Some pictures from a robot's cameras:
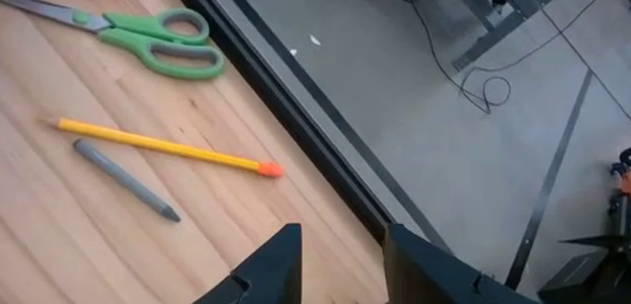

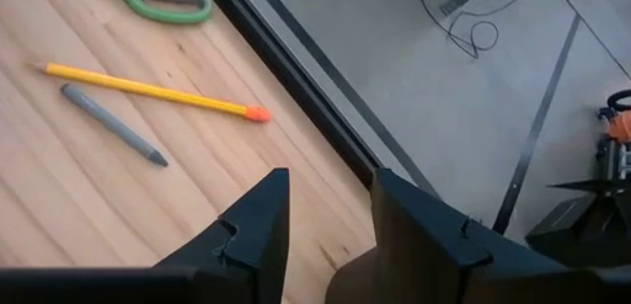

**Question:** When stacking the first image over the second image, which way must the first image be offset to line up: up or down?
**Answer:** up

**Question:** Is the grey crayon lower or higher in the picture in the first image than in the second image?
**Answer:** lower

